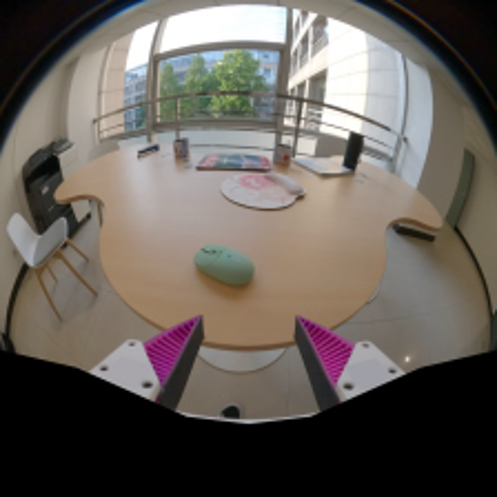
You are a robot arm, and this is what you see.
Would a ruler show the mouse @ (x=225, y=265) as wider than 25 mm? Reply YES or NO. YES
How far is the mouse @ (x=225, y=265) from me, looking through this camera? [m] 0.291 m or so.
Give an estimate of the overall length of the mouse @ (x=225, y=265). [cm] around 9.9 cm
